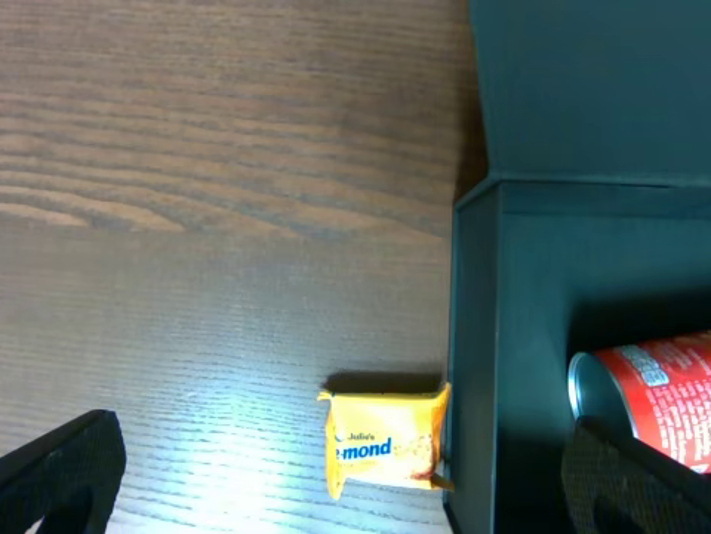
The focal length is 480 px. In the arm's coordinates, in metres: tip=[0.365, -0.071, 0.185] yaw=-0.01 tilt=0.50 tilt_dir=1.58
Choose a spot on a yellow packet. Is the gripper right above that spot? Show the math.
Yellow packet: at (384, 424)
Where the gripper would land: (340, 337)
Gap right in the picture ≈ 0.024 m
Gap up in the picture ≈ -0.045 m
Picture right, in the arm's axes = (cos(yaw), sin(yaw)) = (cos(-0.01), sin(-0.01)) = (1.000, -0.010)
Picture up, in the arm's axes = (-sin(yaw), cos(yaw)) = (0.010, 1.000)
Move = gap right * picture right + gap up * picture up = 0.024 * (1.000, -0.010) + (-0.045) * (0.010, 1.000) = (0.024, -0.045) m
New position = tip + move = (0.365, -0.071) + (0.024, -0.045) = (0.389, -0.116) m
Length of the move = sqrt(0.024^2 + (-0.045)^2) = 0.051 m
Lined up (within 0.02 m)? 0.051 >= 0.02, so no
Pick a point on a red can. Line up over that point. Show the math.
Red can: at (707, 390)
Where the gripper would land: (340, 337)
Gap right in the picture ≈ 0.166 m
Gap up in the picture ≈ -0.015 m
Picture right, in the arm's axes = (cos(yaw), sin(yaw)) = (cos(-0.01), sin(-0.01)) = (1.000, -0.010)
Picture up, in the arm's axes = (-sin(yaw), cos(yaw)) = (0.010, 1.000)
Move = gap right * picture right + gap up * picture up = 0.166 * (1.000, -0.010) + (-0.015) * (0.010, 1.000) = (0.166, -0.017) m
New position = tip + move = (0.365, -0.071) + (0.166, -0.017) = (0.531, -0.088) m
Length of the move = sqrt(0.166^2 + (-0.017)^2) = 0.167 m
Lined up already (within 0.02 m)? 0.167 >= 0.02, so no
